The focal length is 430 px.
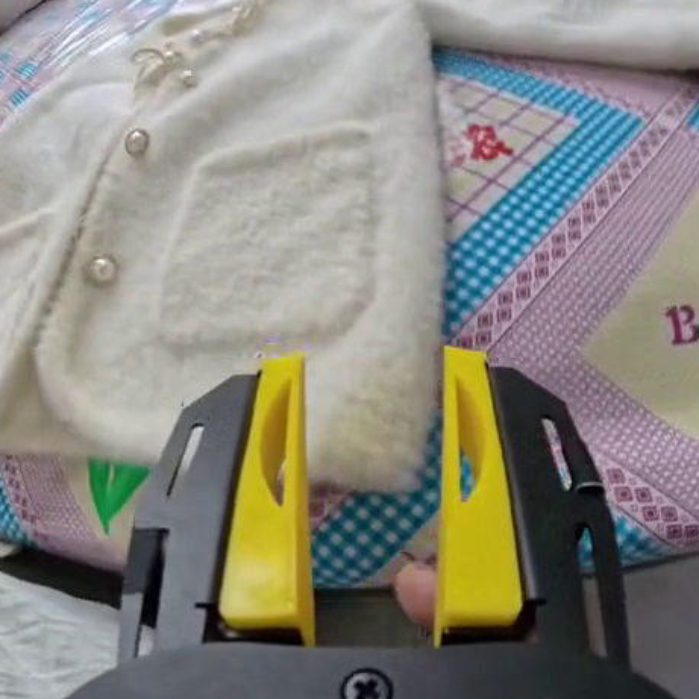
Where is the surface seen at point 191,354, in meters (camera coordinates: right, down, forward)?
(-0.093, 0.002, 0.245)

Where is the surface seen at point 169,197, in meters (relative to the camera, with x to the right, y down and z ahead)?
(-0.136, -0.114, 0.298)

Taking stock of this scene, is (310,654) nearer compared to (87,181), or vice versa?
(310,654)

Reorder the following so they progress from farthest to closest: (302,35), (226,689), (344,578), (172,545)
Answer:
(302,35) > (344,578) > (172,545) > (226,689)

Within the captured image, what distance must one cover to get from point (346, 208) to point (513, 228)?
10.4cm

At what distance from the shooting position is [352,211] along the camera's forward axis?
0.824 feet

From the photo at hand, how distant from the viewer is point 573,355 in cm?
21.3

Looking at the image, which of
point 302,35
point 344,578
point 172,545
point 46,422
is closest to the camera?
point 172,545

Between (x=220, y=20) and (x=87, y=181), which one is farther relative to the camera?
(x=220, y=20)

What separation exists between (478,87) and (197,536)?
0.377m

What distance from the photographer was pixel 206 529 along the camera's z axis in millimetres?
72

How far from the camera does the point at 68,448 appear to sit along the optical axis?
0.814ft

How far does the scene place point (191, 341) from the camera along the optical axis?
0.812 ft

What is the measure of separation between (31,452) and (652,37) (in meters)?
0.609

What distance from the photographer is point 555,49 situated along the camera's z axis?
11.96 inches

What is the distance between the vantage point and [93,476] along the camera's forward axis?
250 millimetres

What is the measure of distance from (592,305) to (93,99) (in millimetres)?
537

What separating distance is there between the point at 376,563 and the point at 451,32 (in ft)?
1.401

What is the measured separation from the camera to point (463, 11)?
1.062 feet

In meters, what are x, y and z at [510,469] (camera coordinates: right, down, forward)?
(0.032, 0.024, 0.079)

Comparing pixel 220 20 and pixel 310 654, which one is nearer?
pixel 310 654

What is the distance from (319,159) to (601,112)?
0.742ft

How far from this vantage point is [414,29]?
11.87 inches
